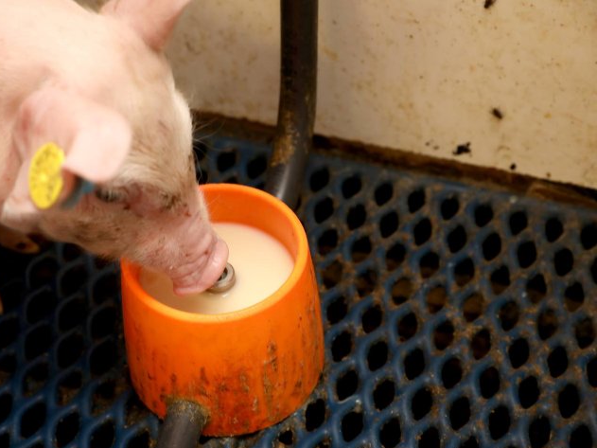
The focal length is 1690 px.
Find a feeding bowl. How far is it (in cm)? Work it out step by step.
Position in the image: (237, 341)
Opposite edges: (202, 432), (289, 210)
Apparent span = sqrt((289 - 202)**2 + (432 - 210)**2) = 238 px
Real span ~ 18.8 cm
Distance from the camera = focal length * real span / apparent span = 1690 * 18.8 / 238 = 133.5 cm
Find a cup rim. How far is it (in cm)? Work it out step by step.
Position in the image: (244, 312)
Opposite edges: (148, 306), (305, 232)
Apparent span = sqrt((305 - 148)**2 + (306 - 232)**2) = 174 px
Real span ~ 13.5 cm
Distance from the camera = focal length * real span / apparent span = 1690 * 13.5 / 174 = 131.1 cm
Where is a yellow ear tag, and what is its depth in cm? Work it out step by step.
Position in the image: (45, 175)
Opposite edges: (42, 208), (50, 142)
Apparent span = sqrt((50 - 42)**2 + (208 - 142)**2) = 66 px
Real span ~ 4.3 cm
Distance from the camera = focal length * real span / apparent span = 1690 * 4.3 / 66 = 110.1 cm
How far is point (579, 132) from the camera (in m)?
1.47
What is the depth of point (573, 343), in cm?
140.1
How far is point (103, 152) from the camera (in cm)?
107.7
